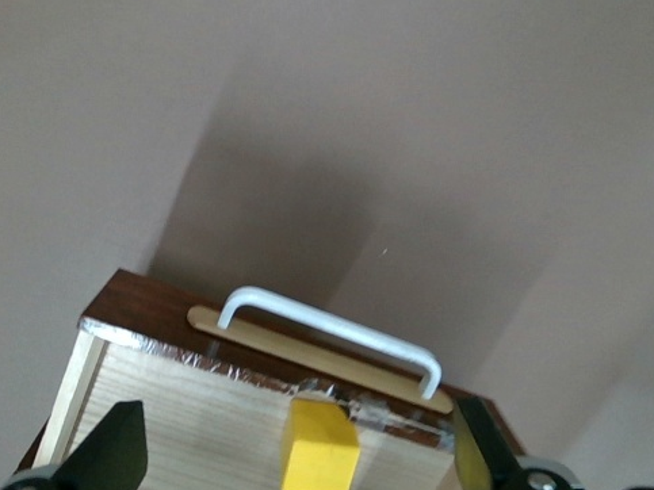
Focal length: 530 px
- the handle located at (336, 322) z distance from camera: 36 cm
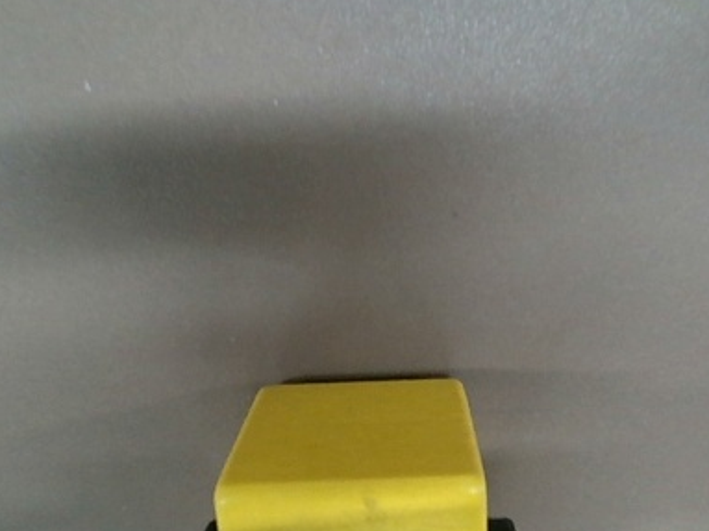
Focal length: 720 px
- the block located at (348, 485) z distance from camera: 13 cm
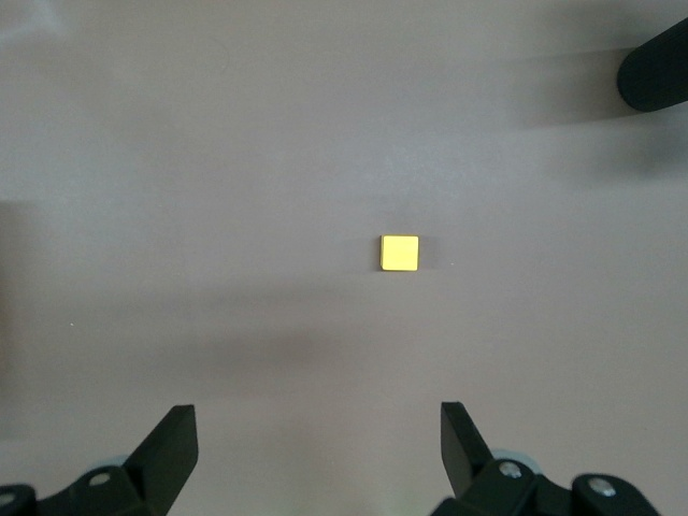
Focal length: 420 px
- the spot at (553, 82) z distance from camera: 62 cm
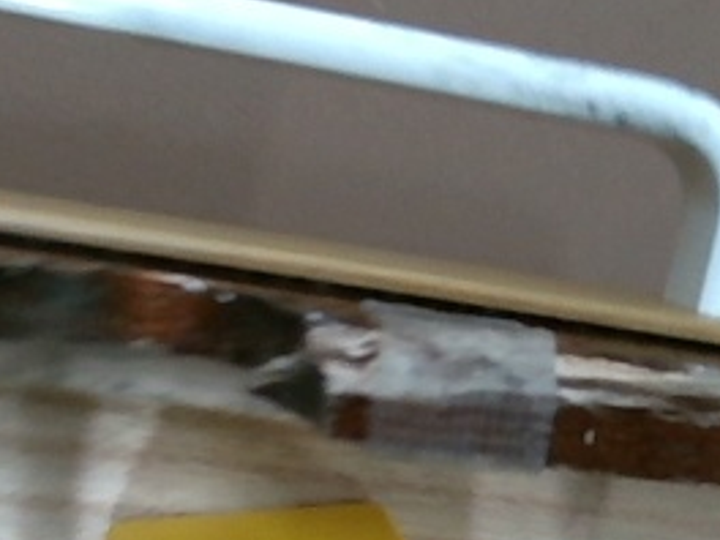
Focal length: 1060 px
- the white handle located at (126, 12) z distance from camera: 13 cm
